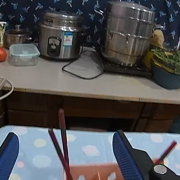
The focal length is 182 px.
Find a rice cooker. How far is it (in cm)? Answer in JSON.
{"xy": [60, 36], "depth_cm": 91.7}
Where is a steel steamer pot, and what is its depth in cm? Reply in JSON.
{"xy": [129, 36], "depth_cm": 81.2}
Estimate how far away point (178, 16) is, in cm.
103.1
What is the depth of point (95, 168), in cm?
28.5
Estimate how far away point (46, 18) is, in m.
0.920
